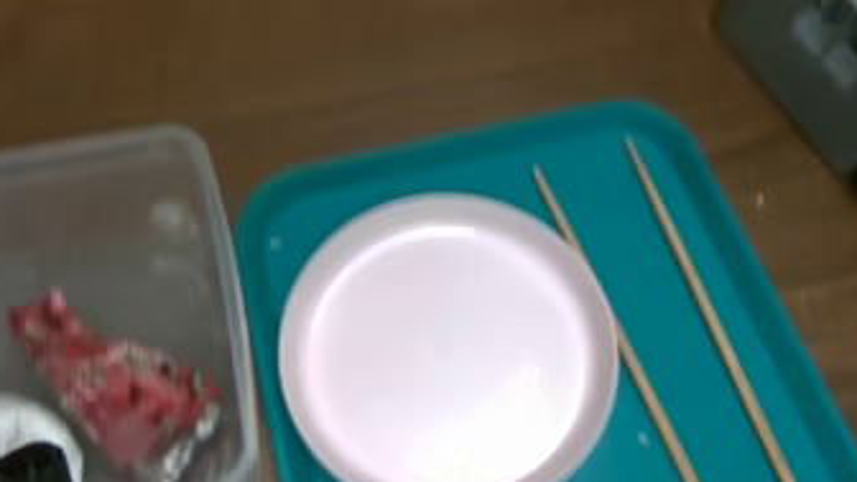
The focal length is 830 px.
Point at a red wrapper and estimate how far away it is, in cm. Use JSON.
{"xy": [144, 401], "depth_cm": 41.2}
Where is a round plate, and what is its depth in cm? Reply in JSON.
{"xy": [450, 330], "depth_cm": 47.9}
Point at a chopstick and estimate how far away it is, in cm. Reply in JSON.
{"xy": [623, 345], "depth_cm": 48.6}
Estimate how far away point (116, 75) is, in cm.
55.3
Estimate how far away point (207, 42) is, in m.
0.575
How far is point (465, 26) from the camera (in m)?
0.608
